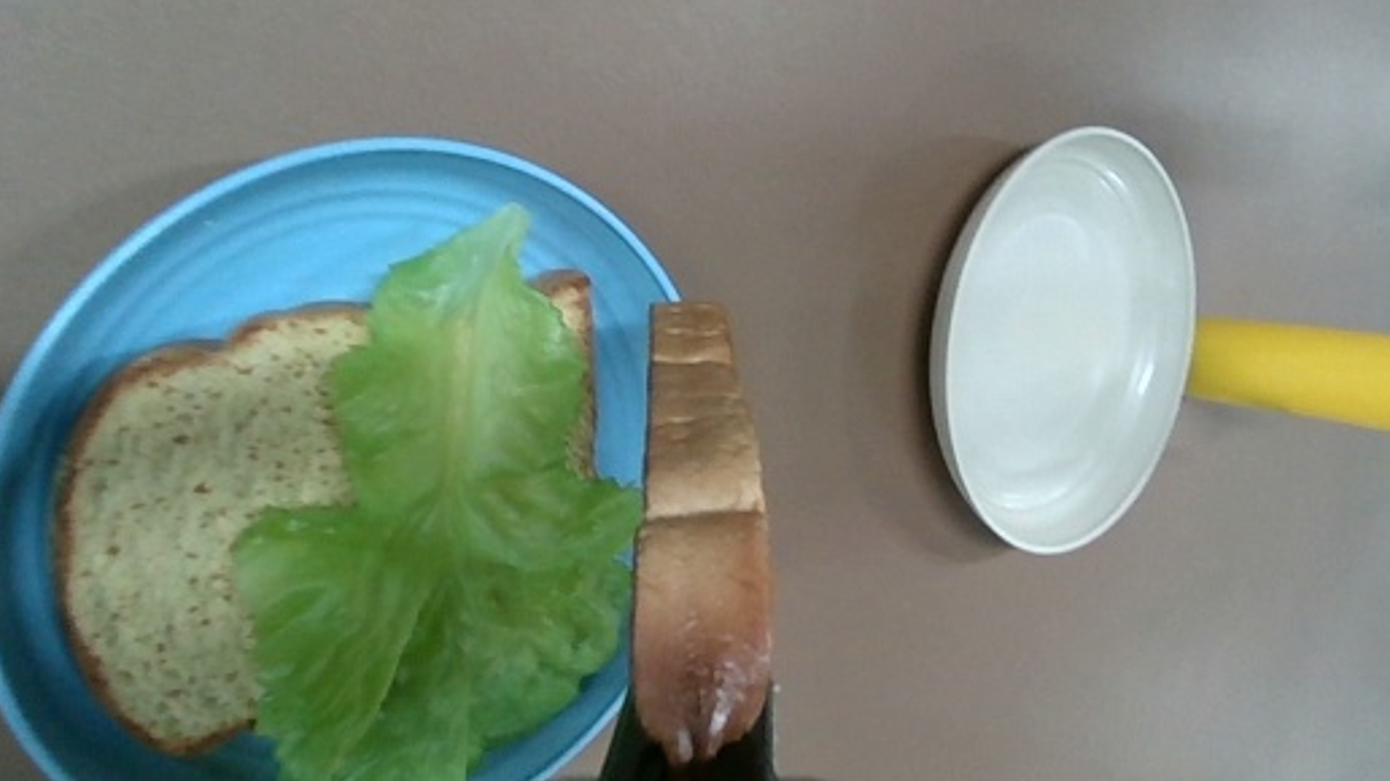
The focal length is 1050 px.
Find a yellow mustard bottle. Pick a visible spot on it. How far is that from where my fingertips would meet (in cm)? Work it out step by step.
Where the fingertips would meet: pixel (697, 737), depth: about 16.4 cm
Yellow mustard bottle: pixel (1361, 378), depth: about 51.6 cm
Ahead = object depth - fingertip depth = 51.6 - 16.4 = 35.2 cm
Right of the fingertips: about 30.8 cm
Down from the fingertips: about -4.5 cm
Straight-line distance = sqrt(ahead^2 + right^2 + down^2) = sqrt(35.2^2 + 30.8^2 + (-4.5)^2) = 47.0 cm
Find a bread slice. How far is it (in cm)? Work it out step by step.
Location: (200, 437)
Opposite edges: (182, 753), (217, 343)
Size in the image = sqrt((217 - 182)^2 + (753 - 343)^2) = 411 px
Physical size: about 10.6 cm
Depth = focal length * physical size / size in the image = 1050 * 10.6 / 411 = 27.1 cm
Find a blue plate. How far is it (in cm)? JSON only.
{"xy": [308, 224], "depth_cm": 26.9}
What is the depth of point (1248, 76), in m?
0.61
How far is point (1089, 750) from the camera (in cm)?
59.2
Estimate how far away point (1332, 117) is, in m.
0.69
